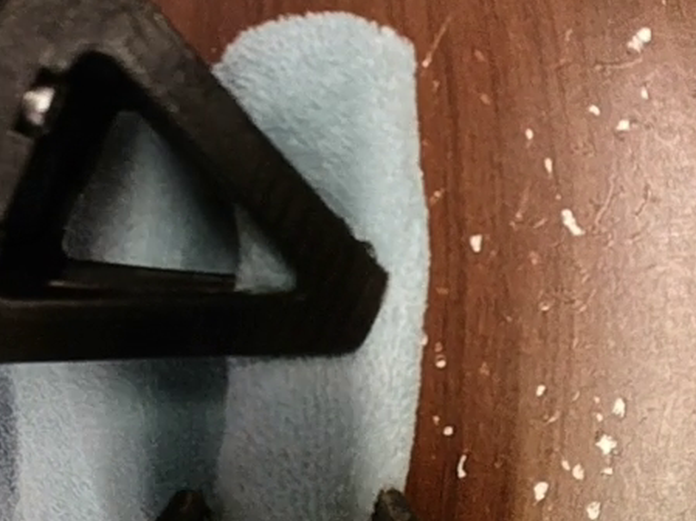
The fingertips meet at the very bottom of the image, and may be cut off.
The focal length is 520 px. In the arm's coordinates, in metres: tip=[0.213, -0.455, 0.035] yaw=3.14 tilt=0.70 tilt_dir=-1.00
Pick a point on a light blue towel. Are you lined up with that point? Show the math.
Light blue towel: pixel (75, 453)
Where the gripper would land if lowered straight down: (287, 513)
Error right in the image ≈ -0.064 m
Error up in the image ≈ 0.002 m
Image right, in the arm's axes = (cos(yaw), sin(yaw)) = (cos(3.14), sin(3.14)) = (-1.000, 0.002)
Image up, in the arm's axes = (-sin(yaw), cos(yaw)) = (-0.002, -1.000)
Move = error right × image right + error up × image up = -0.064 × (-1.000, 0.002) + 0.002 × (-0.002, -1.000) = (0.064, -0.002) m
Goal = tip + move = (0.213, -0.455) + (0.064, -0.002) = (0.277, -0.457) m
Distance to move = √(0.064² + (-0.002)²) = 0.064 m
Lined up (within 0.02 m)? 0.064 ≥ 0.02, so no
